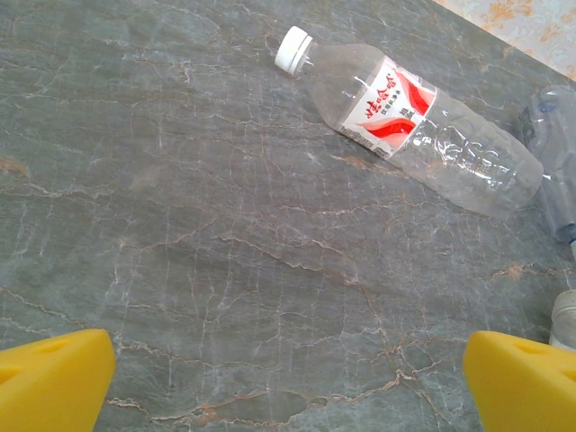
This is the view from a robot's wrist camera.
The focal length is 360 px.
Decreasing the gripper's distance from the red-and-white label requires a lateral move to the right.
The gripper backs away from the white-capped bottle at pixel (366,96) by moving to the left.
